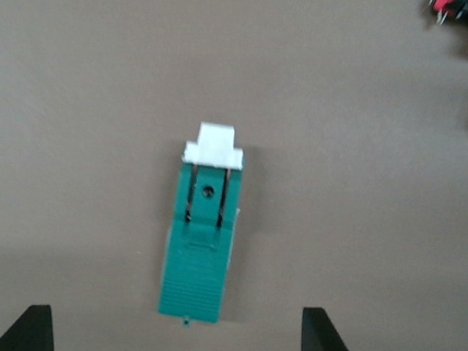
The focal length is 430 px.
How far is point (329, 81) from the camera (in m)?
0.329
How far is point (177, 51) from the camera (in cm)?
33.3
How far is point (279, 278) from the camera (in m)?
0.325
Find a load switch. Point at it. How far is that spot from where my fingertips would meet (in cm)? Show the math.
Where the fingertips would meet: pixel (176, 331), depth ~ 16.4 cm
Load switch: pixel (207, 232), depth ~ 29.4 cm
Forward = object depth - fingertip depth = 29.4 - 16.4 = 13.0 cm
Right of the fingertips ~ 1.3 cm
Down from the fingertips ~ -2.0 cm
Total distance = sqrt(forward**2 + right**2 + down**2) = sqrt(13.0**2 + 1.3**2 + (-2.0)**2) = 13.2 cm
